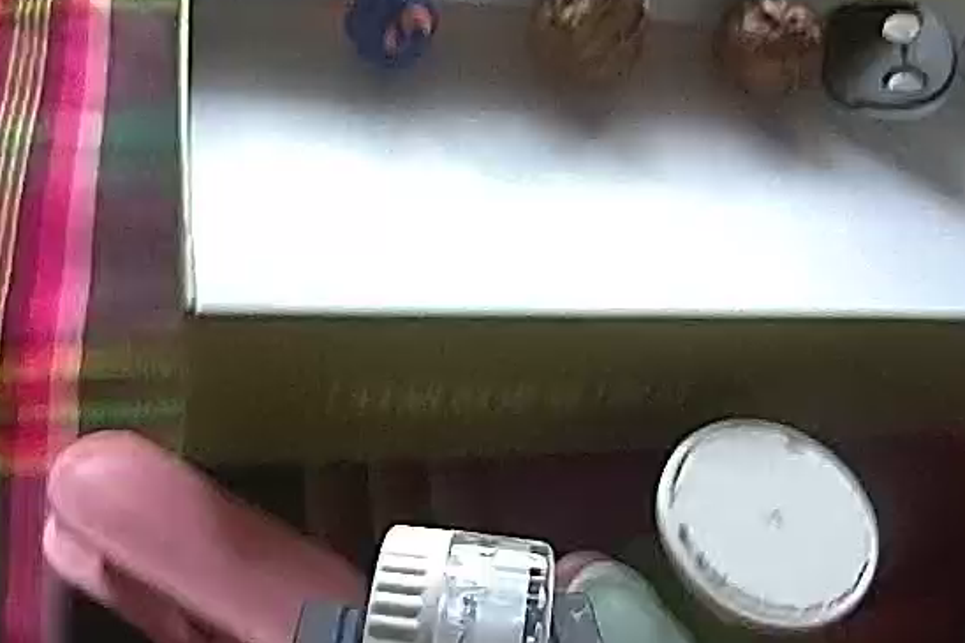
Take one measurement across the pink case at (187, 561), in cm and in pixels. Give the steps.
True size ≈ 2.2 cm
Endpoints: (142, 631), (230, 495)
Size in the image = √((230 − 142)² + (631 − 495)²) = 162 px
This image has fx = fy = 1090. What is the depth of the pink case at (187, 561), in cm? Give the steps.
Distance from the camera = focal length × true size ÷ size in the image = 1090 × 2.2 ÷ 162 = 14.8 cm
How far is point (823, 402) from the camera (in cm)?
18.3
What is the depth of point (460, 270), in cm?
21.0
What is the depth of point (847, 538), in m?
0.146
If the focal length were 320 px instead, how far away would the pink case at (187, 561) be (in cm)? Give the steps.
Distance from the camera = focal length × true size ÷ size in the image = 320 × 2.2 ÷ 162 = 4.3 cm
